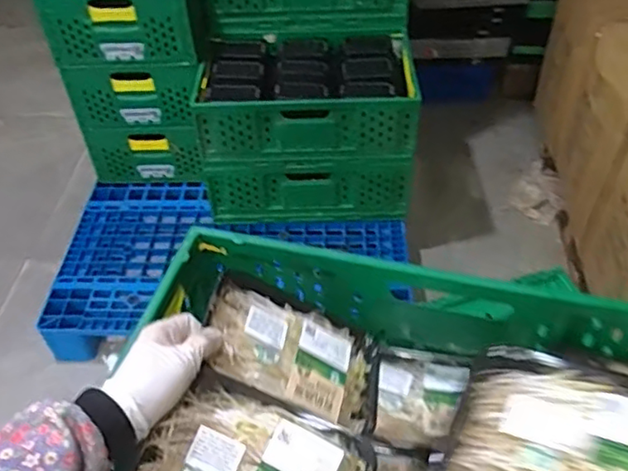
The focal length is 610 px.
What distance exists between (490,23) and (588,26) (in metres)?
0.51

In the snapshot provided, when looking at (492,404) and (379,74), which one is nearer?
(492,404)

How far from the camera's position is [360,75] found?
1.69 m

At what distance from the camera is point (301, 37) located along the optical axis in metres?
1.88

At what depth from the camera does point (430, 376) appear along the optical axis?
0.70 meters

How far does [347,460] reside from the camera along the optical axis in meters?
0.48

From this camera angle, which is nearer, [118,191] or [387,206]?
[387,206]

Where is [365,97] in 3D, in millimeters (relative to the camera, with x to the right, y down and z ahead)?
(135, -361, 1595)

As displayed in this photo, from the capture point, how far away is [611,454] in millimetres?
385

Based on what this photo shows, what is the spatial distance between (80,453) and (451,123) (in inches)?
86.99

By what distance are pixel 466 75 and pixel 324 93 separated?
0.94 meters

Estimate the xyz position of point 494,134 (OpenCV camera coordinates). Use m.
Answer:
(0.706, -0.394, 2.388)

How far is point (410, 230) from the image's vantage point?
2025mm

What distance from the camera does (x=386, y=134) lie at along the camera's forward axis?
1645 millimetres

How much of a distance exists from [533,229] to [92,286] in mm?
1408

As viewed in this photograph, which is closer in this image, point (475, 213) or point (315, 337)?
point (315, 337)

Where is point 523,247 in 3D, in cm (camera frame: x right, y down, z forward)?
(70.4, 4.0, 205.1)

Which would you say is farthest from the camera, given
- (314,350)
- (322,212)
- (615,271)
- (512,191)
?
(512,191)

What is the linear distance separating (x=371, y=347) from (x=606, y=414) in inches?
9.81

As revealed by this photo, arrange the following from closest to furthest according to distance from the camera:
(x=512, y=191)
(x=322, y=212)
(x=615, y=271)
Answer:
(x=615, y=271) → (x=322, y=212) → (x=512, y=191)

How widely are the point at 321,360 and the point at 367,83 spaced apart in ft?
4.04

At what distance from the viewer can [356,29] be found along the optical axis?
6.033ft

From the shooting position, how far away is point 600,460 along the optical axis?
386 mm
